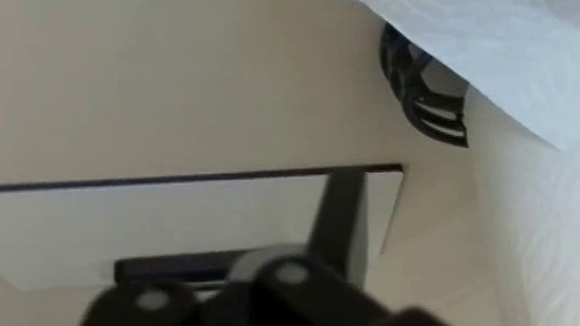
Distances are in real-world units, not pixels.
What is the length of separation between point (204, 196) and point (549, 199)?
0.27 metres

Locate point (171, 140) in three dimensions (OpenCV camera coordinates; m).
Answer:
(-0.066, -0.013, 0.465)

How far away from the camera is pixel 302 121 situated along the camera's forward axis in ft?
1.50

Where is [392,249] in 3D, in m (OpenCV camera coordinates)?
(0.086, 0.072, 0.650)

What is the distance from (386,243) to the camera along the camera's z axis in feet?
2.10

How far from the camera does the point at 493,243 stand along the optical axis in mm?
325

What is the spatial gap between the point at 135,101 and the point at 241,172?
101 millimetres

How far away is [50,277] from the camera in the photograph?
25.11 inches

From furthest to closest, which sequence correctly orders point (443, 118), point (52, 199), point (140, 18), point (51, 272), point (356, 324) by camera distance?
point (51, 272), point (52, 199), point (443, 118), point (140, 18), point (356, 324)

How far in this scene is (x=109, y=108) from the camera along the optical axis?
43.2 cm

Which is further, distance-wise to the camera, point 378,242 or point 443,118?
point 378,242

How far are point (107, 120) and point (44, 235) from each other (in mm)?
151

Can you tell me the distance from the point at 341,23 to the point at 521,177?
0.12m

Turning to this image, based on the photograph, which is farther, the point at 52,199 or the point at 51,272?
the point at 51,272

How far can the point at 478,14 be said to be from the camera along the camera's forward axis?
12.20 inches

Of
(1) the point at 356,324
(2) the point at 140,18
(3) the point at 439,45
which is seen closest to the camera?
(1) the point at 356,324

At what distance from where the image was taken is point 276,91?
42.8 centimetres

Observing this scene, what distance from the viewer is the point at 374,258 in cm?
66.5

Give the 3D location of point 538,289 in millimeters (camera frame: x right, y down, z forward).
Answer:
(96, 50, 294)

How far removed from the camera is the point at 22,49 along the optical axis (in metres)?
0.38

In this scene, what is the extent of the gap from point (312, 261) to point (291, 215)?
44.4 centimetres

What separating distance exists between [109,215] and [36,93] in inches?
5.51

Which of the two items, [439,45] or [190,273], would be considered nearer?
[439,45]
